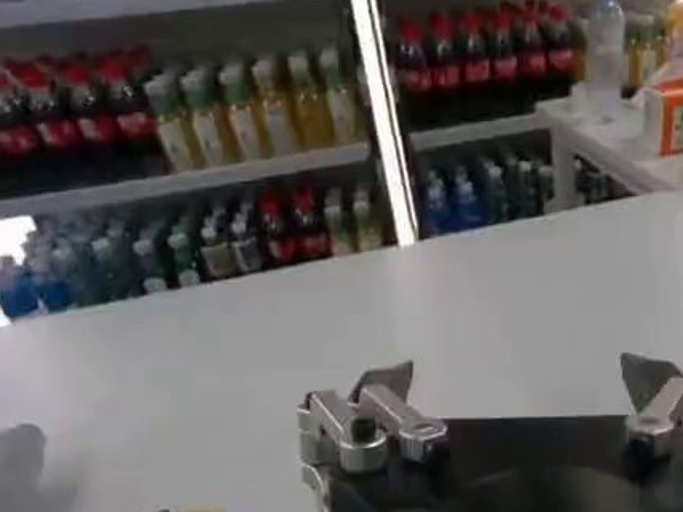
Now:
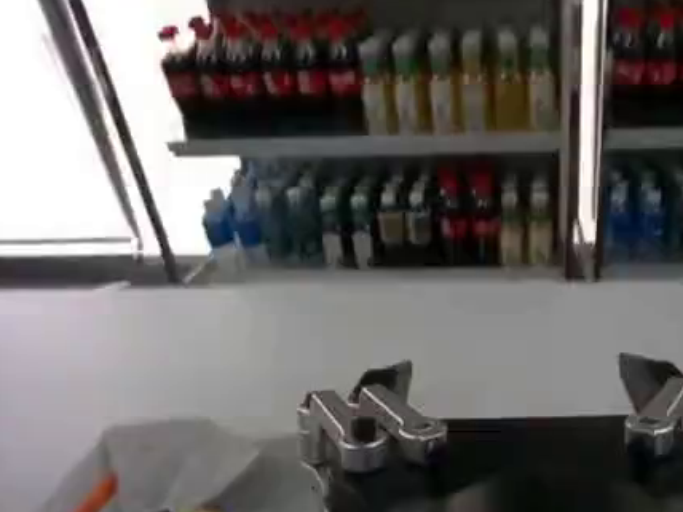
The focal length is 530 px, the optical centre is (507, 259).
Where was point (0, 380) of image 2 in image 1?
out of view
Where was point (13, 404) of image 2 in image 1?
out of view
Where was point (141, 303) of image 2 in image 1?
out of view
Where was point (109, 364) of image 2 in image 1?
out of view
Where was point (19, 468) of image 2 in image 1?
out of view
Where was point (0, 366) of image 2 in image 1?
out of view
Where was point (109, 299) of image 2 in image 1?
out of view
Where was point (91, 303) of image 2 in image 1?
out of view
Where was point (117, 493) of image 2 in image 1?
out of view
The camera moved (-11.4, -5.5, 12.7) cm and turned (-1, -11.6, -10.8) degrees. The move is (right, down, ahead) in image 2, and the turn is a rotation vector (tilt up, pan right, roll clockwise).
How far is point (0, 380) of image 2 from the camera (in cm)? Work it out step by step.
Match in image 1: out of view, so can't triangulate
Depth ≈ 30.9 cm
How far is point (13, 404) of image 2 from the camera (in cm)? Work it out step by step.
Match in image 1: out of view, so can't triangulate
Depth ≈ 29.3 cm
